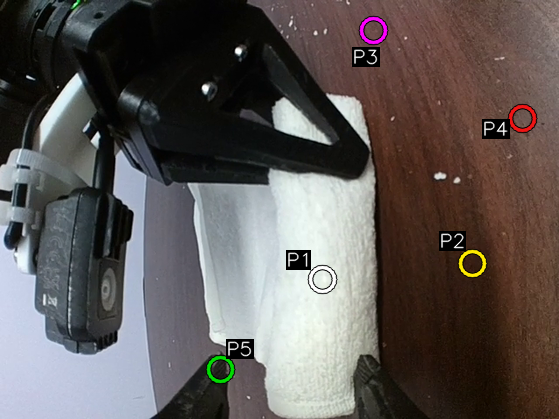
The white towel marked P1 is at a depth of 97 mm.
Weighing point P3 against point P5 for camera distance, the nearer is point P5.
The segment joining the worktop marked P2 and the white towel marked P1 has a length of 52 mm.
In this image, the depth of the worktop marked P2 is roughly 85 mm.
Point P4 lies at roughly 72 mm from the camera.
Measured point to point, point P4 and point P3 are 90 mm apart.
